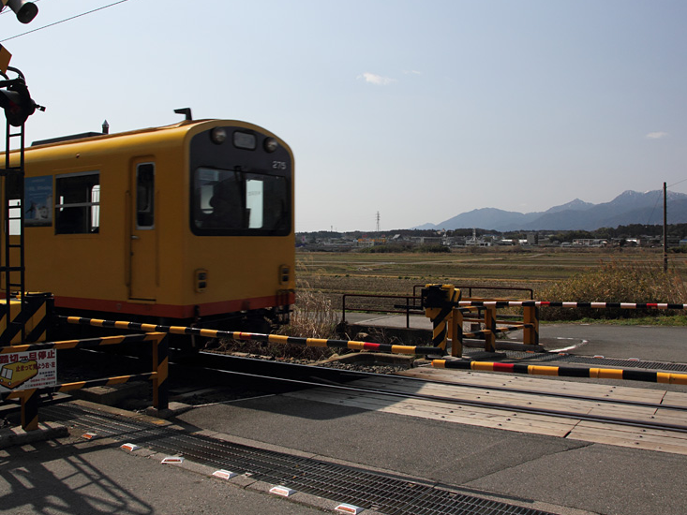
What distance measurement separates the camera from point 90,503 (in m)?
4.26

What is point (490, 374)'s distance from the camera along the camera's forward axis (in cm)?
884

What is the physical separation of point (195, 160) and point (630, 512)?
6.19 m

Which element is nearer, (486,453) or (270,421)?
(486,453)

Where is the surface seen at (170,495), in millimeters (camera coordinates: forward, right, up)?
(4375, -1167, -1605)

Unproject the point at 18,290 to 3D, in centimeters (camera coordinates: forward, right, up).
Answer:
(946, -479, -49)

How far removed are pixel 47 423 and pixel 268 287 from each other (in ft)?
14.2

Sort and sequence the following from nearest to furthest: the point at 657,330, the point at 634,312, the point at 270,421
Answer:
the point at 270,421, the point at 657,330, the point at 634,312

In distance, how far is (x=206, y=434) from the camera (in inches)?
236

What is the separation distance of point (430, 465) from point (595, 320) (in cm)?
1302

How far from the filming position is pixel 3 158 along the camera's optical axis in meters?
11.0

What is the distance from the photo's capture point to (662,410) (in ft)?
21.7

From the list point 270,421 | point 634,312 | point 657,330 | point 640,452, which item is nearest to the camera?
point 640,452

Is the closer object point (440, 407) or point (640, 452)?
point (640, 452)

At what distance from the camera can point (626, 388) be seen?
776 cm

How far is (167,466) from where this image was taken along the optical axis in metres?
5.00

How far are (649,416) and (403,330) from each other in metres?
8.25

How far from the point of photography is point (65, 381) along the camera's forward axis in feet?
28.3

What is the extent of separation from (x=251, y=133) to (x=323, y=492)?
601 cm

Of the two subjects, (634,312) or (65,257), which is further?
(634,312)

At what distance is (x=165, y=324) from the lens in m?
8.29

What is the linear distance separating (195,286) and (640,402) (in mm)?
5275

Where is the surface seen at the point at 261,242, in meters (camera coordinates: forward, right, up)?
(9.56, -1.21, 0.21)
